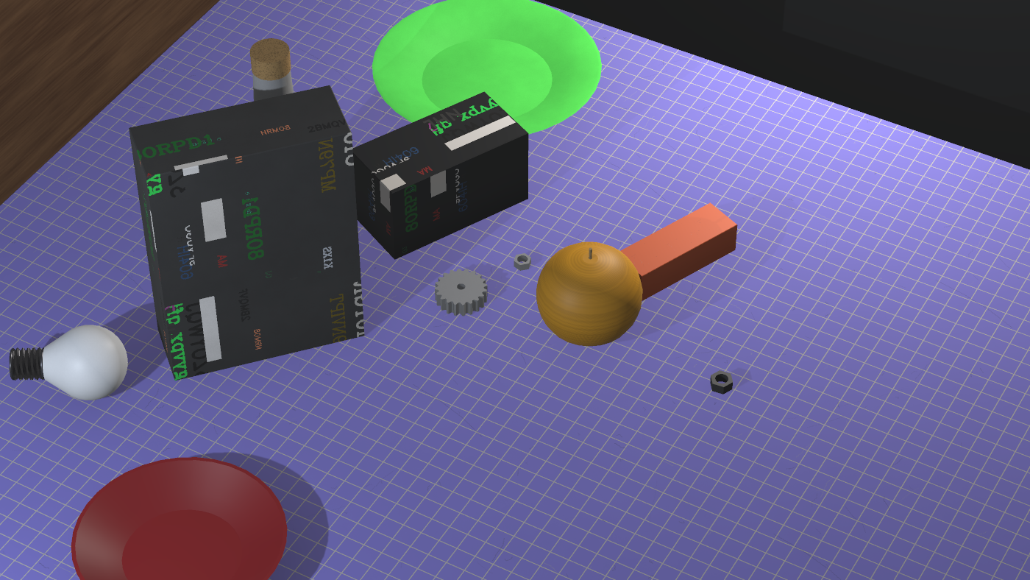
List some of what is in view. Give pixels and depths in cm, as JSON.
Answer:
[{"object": "gear", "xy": [460, 292], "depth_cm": 198.3}, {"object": "nut", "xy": [522, 258], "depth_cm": 202.5}]

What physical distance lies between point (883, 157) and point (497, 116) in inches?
13.49

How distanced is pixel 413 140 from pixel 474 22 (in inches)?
9.96

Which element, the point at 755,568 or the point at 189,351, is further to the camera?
the point at 189,351

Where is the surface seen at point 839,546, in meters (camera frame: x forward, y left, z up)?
(1.806, -0.239, -0.189)

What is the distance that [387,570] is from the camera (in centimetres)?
179.1

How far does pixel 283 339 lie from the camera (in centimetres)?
193.7

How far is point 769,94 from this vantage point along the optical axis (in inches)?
85.94

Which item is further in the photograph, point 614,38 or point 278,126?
point 614,38

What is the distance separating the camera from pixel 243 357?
1936mm

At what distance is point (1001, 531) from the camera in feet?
5.959

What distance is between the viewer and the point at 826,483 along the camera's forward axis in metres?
1.851

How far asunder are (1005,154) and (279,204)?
30.23 inches

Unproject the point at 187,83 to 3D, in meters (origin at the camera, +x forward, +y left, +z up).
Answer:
(2.195, 0.293, 0.185)

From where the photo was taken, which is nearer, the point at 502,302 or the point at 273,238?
the point at 273,238

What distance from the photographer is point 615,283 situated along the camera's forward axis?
6.259 feet

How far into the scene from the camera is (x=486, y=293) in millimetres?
1986

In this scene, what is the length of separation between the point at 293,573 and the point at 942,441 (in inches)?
19.94
